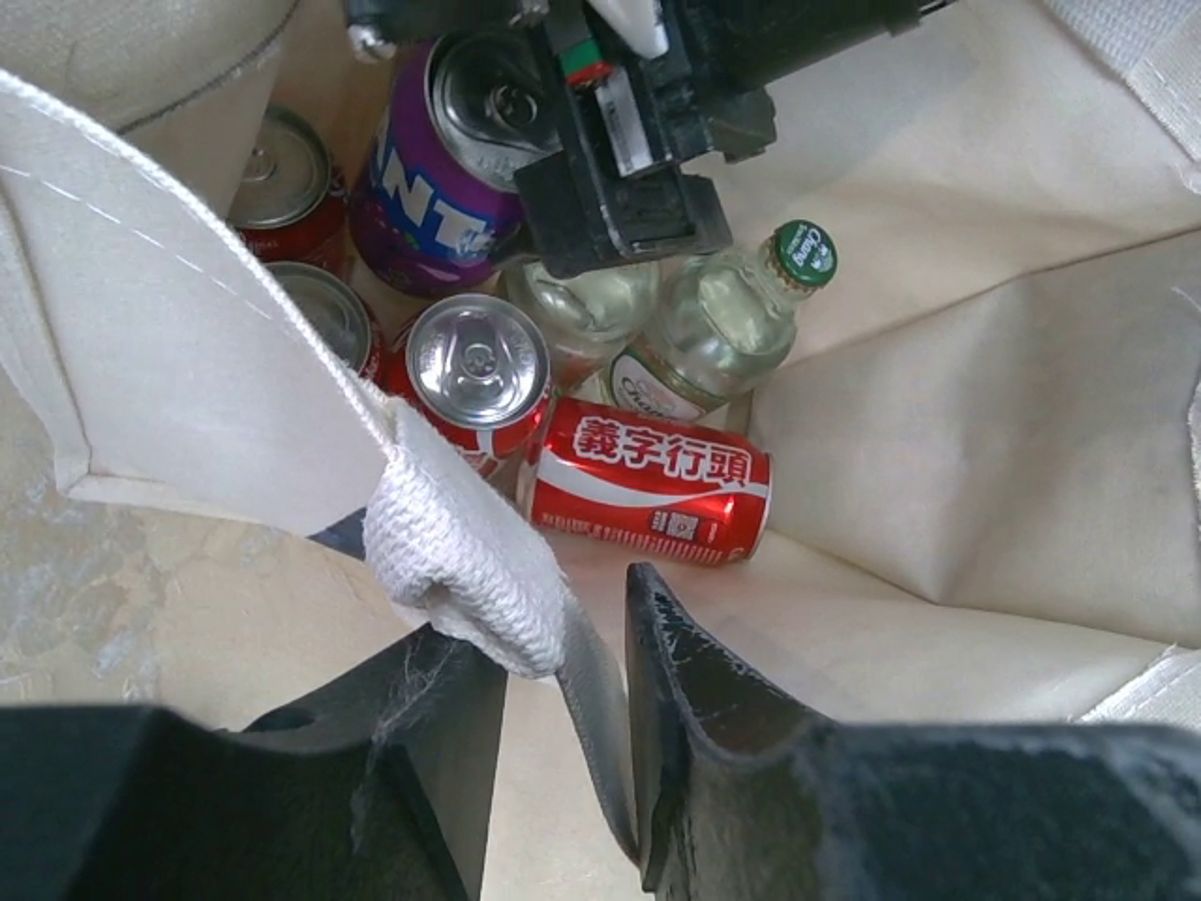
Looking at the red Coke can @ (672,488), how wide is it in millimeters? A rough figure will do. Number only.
61
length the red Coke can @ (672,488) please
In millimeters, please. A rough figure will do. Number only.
112
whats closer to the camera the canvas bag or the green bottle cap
green bottle cap
